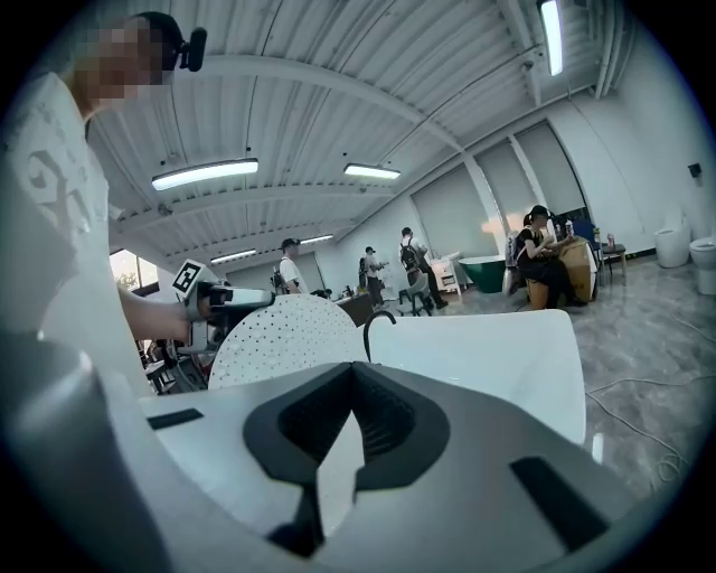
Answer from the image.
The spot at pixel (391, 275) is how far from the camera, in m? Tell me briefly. It's roughly 5.01 meters from the lens.
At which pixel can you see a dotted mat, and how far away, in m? (280, 337), 0.26 meters
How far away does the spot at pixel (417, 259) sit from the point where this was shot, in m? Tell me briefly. Looks like 2.68 meters.
